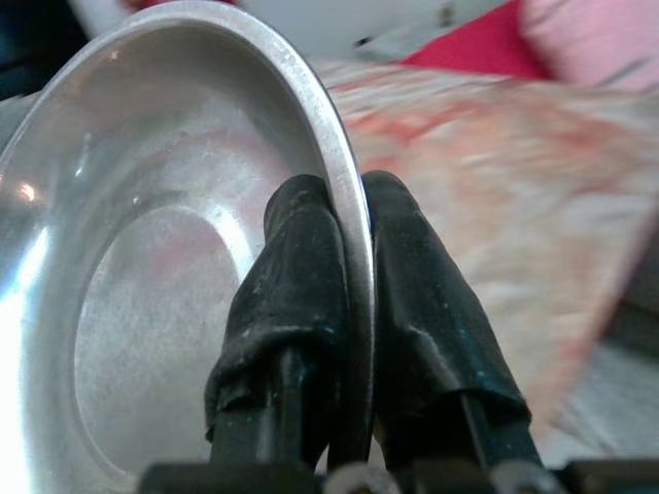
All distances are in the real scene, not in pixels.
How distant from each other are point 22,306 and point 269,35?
0.502 ft

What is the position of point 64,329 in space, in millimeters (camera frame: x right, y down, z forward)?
(-104, 35, 164)

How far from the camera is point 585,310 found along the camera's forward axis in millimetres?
196

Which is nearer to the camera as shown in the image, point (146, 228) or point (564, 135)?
point (146, 228)

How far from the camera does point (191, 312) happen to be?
123 mm

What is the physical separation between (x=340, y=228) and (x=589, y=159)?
0.979 ft

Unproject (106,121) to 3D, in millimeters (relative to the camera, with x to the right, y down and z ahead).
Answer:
(-84, -45, 157)

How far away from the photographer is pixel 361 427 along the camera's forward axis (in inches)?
2.47

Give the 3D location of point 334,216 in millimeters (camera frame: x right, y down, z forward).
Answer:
(1, -4, 71)

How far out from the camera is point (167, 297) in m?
0.13

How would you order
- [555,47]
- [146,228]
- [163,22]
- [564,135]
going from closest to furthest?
[163,22] < [146,228] < [564,135] < [555,47]

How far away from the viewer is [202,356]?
0.12 m

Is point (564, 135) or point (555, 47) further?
point (555, 47)

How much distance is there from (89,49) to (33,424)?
5.29 inches

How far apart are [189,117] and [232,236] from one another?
0.159 ft

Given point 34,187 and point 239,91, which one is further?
point 34,187

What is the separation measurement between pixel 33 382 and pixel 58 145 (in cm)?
9.2

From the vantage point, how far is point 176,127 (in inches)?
5.79

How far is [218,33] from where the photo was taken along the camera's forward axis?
106mm

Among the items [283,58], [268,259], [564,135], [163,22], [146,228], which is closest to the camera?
[268,259]

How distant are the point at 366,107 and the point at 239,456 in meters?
0.43

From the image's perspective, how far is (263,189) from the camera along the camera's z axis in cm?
12.1

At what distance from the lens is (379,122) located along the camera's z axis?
41.2 cm
